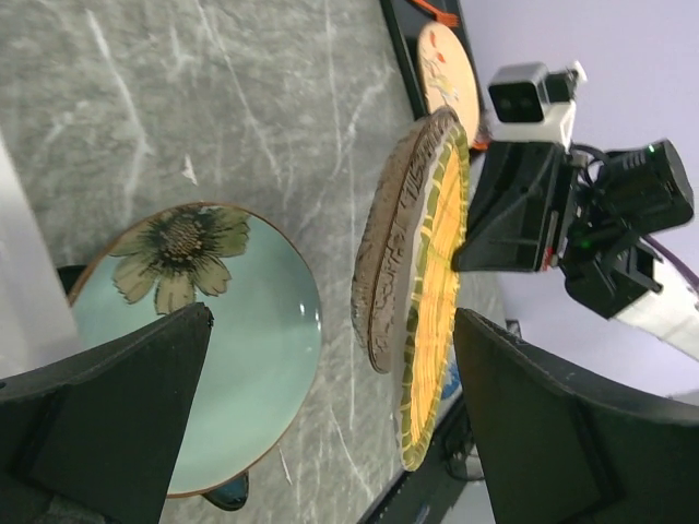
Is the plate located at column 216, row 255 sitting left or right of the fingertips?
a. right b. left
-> b
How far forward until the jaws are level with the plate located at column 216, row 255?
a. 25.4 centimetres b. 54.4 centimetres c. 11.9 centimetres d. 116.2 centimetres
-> c
